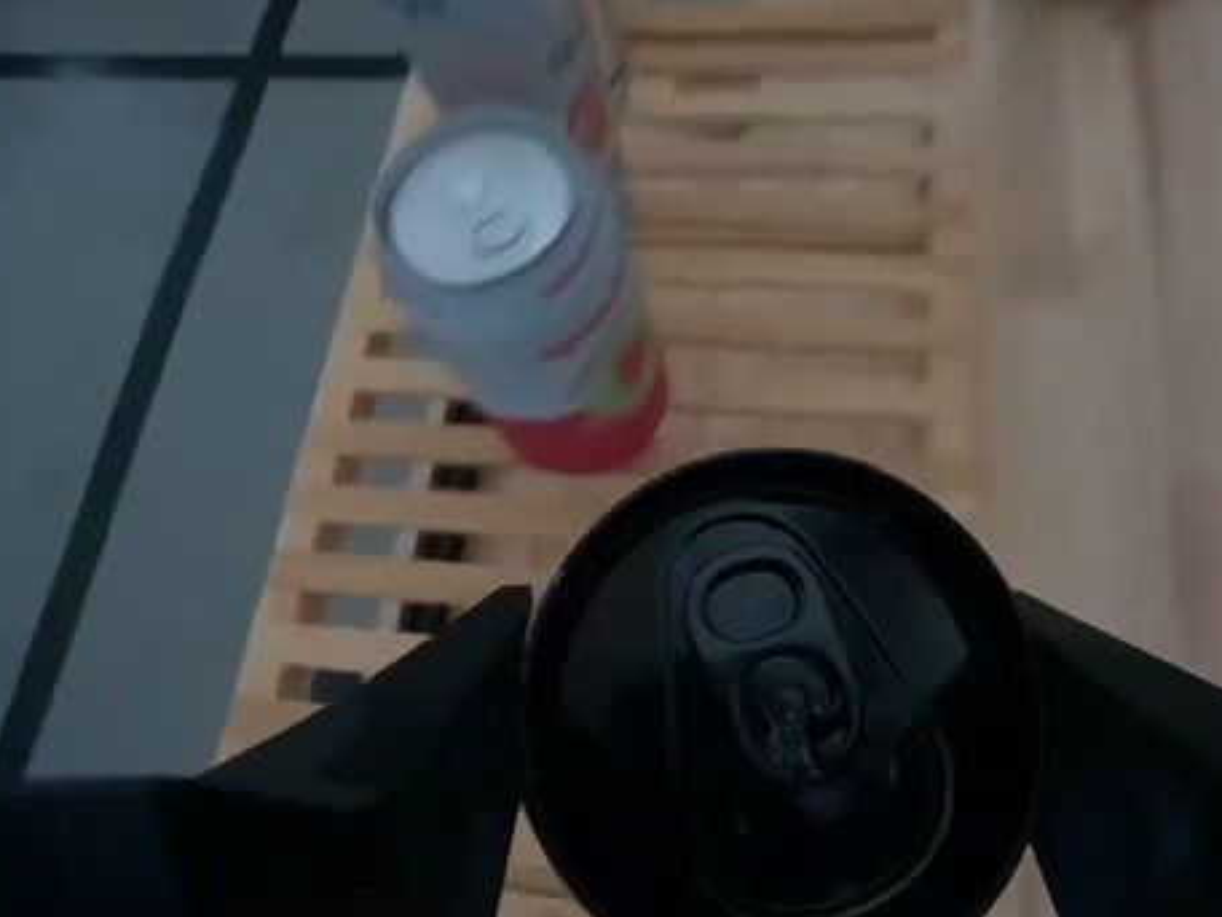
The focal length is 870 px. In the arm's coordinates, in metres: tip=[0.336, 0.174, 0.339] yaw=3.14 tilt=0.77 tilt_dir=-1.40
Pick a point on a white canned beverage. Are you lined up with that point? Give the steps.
White canned beverage: at (521, 52)
Spot straight below the gripper: (782, 639)
Error right in the picture ≈ -0.071 m
Error up in the picture ≈ 0.186 m
Picture right, in the arm's axes = (cos(yaw), sin(yaw)) = (cos(3.14), sin(3.14)) = (-1.000, 0.002)
Picture up, in the arm's axes = (-sin(yaw), cos(yaw)) = (-0.002, -1.000)
Move = error right · picture right + error up · picture up = -0.071 · (-1.000, 0.002) + 0.186 · (-0.002, -1.000) = (0.071, -0.186) m
New position = tip + move = (0.336, 0.174) + (0.071, -0.186) = (0.407, -0.012) m
Distance to move = √(0.071² + (-0.186)²) = 0.199 m
Lined up (within 0.02 m)? 0.199 ≥ 0.02, so no
